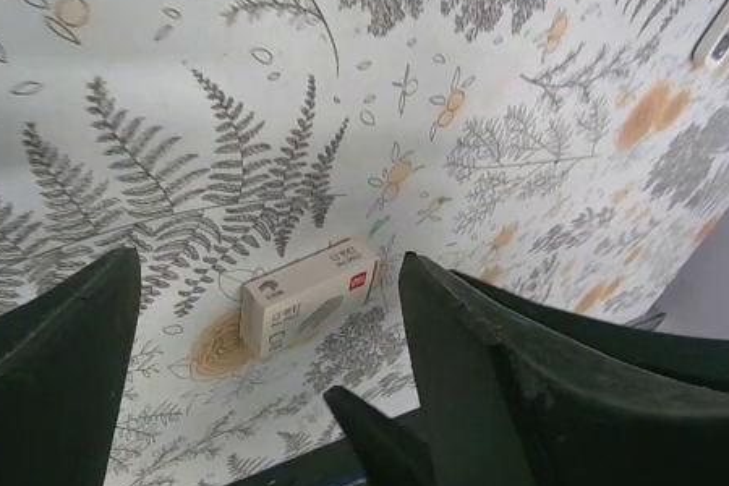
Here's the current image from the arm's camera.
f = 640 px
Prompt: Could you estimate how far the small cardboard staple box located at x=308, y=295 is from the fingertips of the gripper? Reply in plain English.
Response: Distance from the fingertips to the small cardboard staple box: 101 millimetres.

